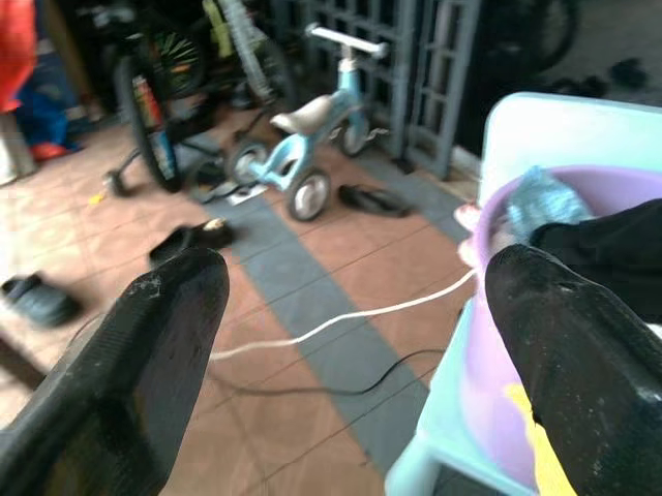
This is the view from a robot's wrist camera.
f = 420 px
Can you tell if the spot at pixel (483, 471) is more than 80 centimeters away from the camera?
No.
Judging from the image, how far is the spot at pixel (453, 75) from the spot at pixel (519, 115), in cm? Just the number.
70.3
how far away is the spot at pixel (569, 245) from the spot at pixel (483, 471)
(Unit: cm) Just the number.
36.4
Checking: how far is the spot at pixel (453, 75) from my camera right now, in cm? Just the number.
114.7
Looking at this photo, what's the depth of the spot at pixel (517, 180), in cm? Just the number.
46.8
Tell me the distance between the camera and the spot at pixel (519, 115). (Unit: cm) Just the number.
52.1
